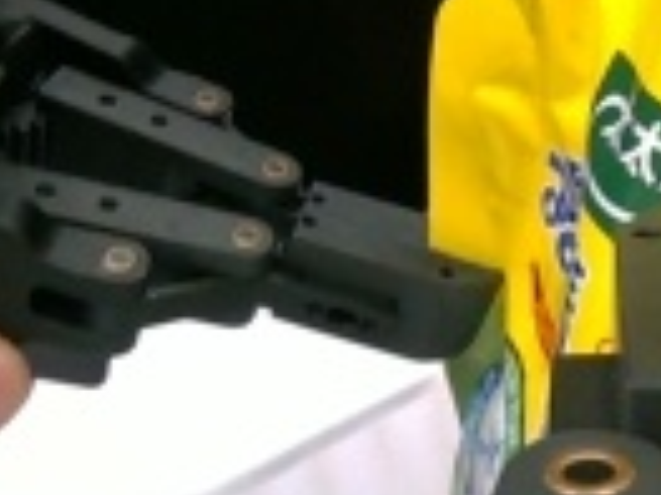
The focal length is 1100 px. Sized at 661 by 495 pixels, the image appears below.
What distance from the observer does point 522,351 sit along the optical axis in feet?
0.635

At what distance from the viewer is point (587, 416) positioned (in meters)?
0.088

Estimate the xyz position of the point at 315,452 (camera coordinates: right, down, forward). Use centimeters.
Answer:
(-0.2, 4.6, 25.7)

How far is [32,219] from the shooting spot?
7.70 inches

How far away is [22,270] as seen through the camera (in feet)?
0.633

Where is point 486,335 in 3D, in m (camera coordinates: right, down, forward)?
(0.030, 0.017, 0.212)

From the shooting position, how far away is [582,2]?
0.527 ft

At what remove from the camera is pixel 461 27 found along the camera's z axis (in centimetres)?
19.2

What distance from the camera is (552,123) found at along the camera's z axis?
0.171 metres

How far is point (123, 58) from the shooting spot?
0.235 metres

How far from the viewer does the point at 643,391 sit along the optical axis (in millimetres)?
75

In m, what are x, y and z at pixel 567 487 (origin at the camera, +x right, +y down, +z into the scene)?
(0.015, 0.015, 0.068)
